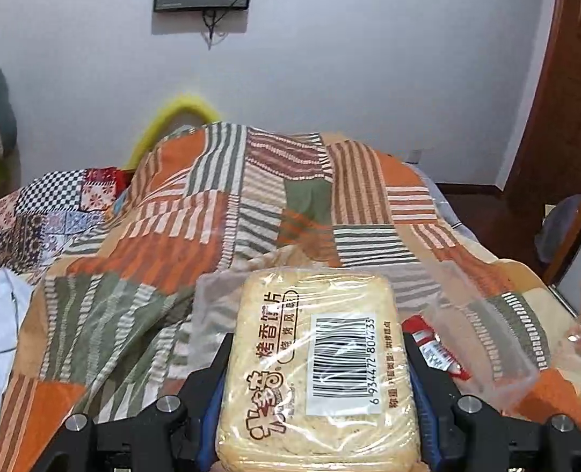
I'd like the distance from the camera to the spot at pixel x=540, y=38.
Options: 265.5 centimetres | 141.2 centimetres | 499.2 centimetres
141.2 centimetres
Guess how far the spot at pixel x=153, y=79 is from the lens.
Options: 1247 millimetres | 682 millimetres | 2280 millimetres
1247 millimetres
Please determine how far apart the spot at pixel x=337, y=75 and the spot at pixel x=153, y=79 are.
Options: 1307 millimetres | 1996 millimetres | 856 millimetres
856 millimetres
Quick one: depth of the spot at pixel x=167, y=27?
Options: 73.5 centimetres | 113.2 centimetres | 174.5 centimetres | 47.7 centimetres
113.2 centimetres
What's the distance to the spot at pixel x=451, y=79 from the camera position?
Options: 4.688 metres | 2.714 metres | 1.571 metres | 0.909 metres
1.571 metres
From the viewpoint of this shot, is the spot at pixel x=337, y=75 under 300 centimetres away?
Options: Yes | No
Yes
